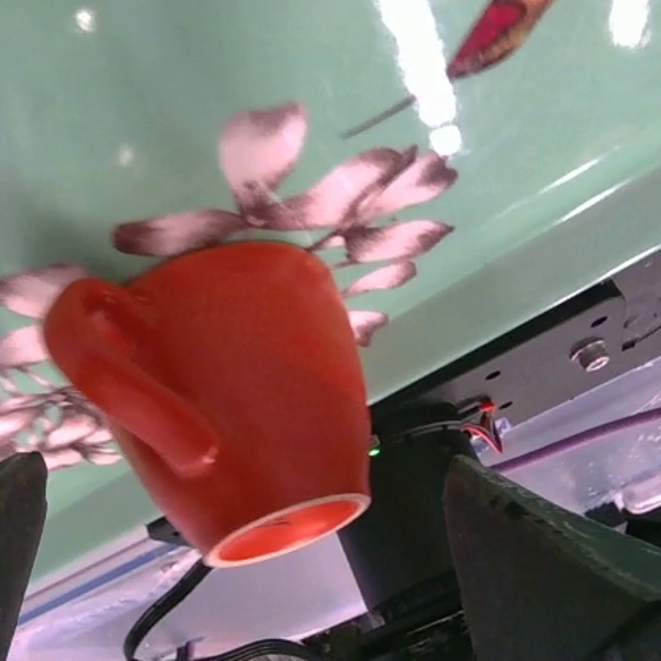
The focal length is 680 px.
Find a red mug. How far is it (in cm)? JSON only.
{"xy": [206, 350], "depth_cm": 13.3}
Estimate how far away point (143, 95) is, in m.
0.108
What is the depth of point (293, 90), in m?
0.117
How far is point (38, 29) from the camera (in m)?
0.094
